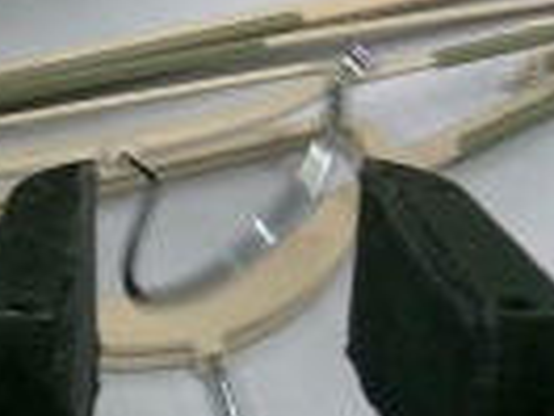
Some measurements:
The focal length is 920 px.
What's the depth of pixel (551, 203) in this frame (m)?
It's roughly 0.306 m from the lens.
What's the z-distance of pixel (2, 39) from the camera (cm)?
I'd say 34.0 cm.
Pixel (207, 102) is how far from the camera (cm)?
I'd say 32.4 cm.
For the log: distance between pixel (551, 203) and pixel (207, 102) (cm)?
Straight line: 11.9 cm.
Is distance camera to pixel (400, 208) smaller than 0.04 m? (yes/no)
No.
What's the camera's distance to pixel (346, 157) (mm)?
312 mm, roughly.
